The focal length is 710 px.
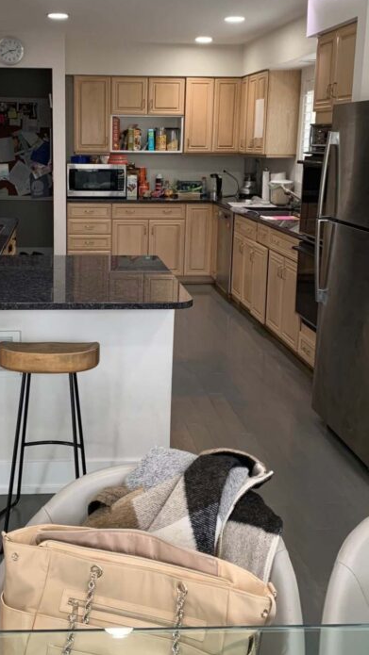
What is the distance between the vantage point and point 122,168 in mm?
7493

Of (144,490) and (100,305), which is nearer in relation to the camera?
(144,490)

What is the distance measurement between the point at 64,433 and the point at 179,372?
1.76 m

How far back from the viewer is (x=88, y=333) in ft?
9.99

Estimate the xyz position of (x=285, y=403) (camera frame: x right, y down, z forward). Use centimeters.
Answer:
(61, 46, 432)

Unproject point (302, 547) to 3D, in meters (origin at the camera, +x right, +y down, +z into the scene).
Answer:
(0.46, 0.84, 2.79)

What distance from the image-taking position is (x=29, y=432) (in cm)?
312

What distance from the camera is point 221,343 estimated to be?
18.2ft

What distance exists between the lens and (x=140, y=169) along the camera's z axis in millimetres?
7952

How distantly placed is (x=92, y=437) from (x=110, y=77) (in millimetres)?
5345

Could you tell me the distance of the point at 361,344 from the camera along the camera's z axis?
3.37m

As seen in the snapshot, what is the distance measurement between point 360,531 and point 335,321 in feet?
7.65

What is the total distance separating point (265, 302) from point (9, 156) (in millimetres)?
4392

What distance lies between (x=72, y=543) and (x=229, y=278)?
5.76 metres

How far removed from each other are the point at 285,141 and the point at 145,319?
403 centimetres

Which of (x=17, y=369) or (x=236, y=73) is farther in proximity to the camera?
(x=236, y=73)

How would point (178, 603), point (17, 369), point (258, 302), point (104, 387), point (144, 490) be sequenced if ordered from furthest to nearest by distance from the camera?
point (258, 302)
point (104, 387)
point (17, 369)
point (144, 490)
point (178, 603)

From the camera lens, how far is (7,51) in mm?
6700

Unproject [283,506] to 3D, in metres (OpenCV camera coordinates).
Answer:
(0.43, 0.77, 3.10)

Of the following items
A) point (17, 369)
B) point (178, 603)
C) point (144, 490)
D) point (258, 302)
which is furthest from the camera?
point (258, 302)

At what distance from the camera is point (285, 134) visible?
651cm

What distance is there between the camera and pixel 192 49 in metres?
7.46

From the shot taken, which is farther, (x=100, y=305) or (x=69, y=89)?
(x=69, y=89)
